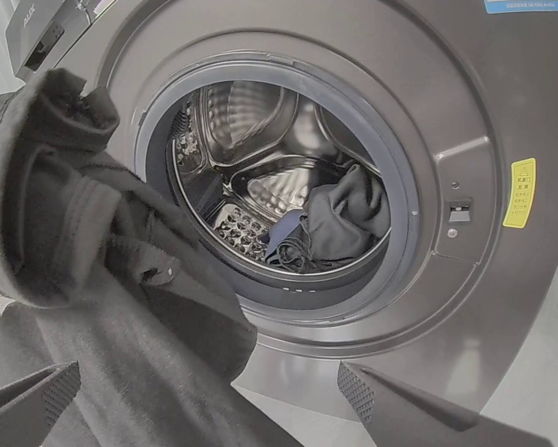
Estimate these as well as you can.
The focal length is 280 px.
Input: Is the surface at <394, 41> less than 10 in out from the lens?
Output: Yes
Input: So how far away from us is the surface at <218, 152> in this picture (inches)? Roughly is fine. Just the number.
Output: 24
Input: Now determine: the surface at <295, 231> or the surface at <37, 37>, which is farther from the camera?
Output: surface at <295, 231>
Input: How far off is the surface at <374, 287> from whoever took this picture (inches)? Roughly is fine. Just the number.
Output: 11
